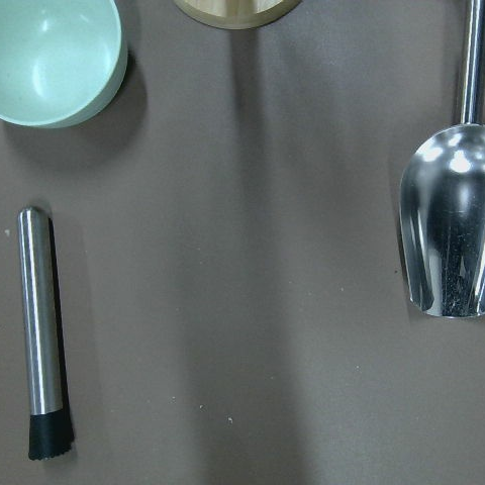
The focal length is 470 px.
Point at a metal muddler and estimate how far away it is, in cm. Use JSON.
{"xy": [51, 426], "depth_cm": 37.8}
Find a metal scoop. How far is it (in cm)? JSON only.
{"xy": [468, 187], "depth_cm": 34.4}
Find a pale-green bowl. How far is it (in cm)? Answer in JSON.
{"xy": [43, 61], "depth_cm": 40.9}
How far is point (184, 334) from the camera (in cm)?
39.2
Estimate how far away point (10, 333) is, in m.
0.407
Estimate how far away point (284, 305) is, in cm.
38.5
